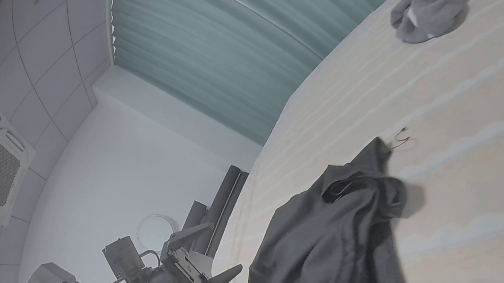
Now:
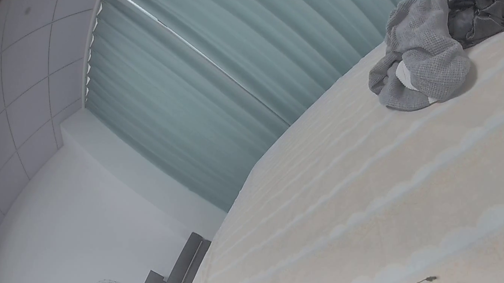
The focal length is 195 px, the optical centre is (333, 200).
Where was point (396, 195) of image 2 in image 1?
[394, 95]
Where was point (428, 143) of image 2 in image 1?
[420, 64]
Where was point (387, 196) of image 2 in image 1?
[389, 97]
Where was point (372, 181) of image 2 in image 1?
[382, 90]
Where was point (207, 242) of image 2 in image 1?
[245, 174]
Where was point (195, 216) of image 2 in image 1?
[233, 149]
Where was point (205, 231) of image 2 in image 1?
[243, 163]
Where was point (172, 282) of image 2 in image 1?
[213, 211]
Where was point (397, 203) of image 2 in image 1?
[394, 99]
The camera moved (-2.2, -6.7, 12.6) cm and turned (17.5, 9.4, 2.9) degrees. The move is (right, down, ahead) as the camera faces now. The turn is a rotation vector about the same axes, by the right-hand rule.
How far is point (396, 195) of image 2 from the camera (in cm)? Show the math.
In image 1: (394, 95)
Lens distortion: too large to triangulate
Estimated depth ≈ 18.4 cm
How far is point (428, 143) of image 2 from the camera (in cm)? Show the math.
In image 1: (420, 64)
Lens distortion: too large to triangulate
Estimated depth ≈ 18.9 cm
